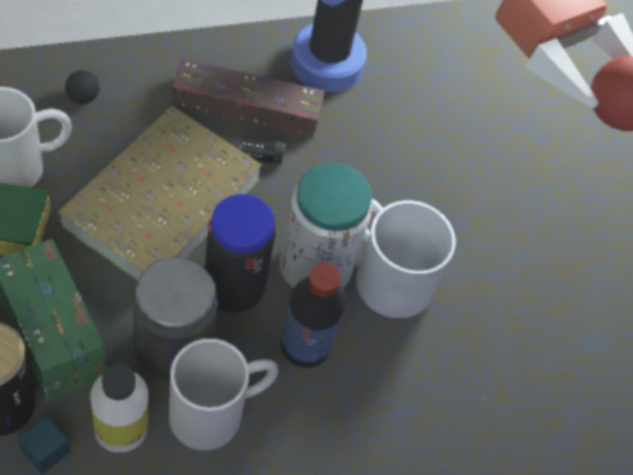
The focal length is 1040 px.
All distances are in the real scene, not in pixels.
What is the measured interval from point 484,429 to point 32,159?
565mm

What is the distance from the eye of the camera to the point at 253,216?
103.1cm

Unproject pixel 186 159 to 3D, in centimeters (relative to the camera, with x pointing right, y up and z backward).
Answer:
(-14.7, 8.8, -118.8)

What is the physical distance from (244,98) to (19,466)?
489mm

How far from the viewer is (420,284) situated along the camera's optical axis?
109.1 centimetres

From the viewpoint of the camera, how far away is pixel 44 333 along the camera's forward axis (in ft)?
3.312

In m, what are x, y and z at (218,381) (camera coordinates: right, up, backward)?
(-0.099, -0.145, -1.067)

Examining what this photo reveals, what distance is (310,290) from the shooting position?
1.005m

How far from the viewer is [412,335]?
3.750 feet

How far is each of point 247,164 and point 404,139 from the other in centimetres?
21.1

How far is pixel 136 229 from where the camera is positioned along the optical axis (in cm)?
113.1

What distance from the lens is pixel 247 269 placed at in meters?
1.047

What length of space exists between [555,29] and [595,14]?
0.177 ft

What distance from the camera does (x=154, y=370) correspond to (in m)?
1.060

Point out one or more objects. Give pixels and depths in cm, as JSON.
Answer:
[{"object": "box", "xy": [247, 96], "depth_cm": 124.2}, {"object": "mug", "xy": [409, 248], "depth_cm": 118.7}]
